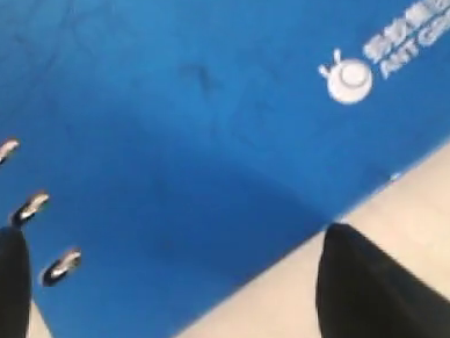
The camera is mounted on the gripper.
Q1. Could you work out how far sideways the hand must move to line up with the white logo?
a) right: 4.1cm
b) left: 4.1cm
A1. a

Q2. How far forward until the jaws are level with the white logo?
a) 2.3cm
b) 7.5cm
c) 4.1cm
d) 1.3cm
A2. a

Q3. in gripper frame, up/down to the white logo?
a) down: 3.3cm
b) up: 3.3cm
A3. b

